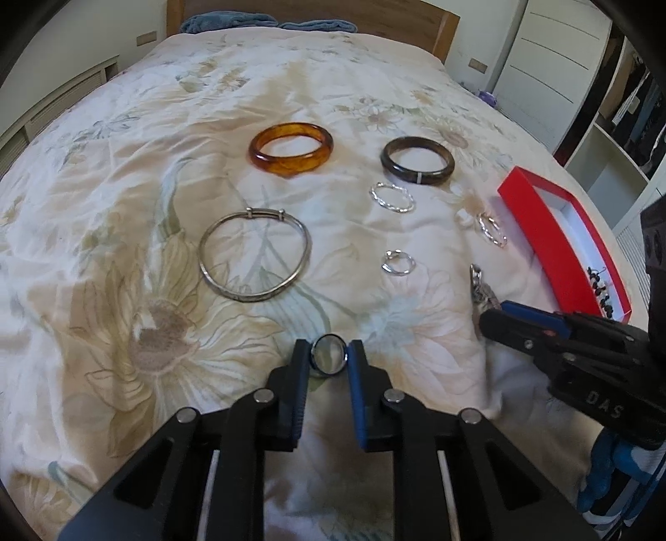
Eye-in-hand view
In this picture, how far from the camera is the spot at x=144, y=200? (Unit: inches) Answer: 5.2 inches
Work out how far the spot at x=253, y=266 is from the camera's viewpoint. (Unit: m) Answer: 0.142 meters
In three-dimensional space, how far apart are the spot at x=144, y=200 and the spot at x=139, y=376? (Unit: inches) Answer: 4.5 inches
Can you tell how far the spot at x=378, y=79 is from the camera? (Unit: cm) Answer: 42.3 centimeters
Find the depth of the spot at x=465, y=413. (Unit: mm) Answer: 65 millimeters
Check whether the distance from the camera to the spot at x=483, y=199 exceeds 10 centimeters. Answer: yep
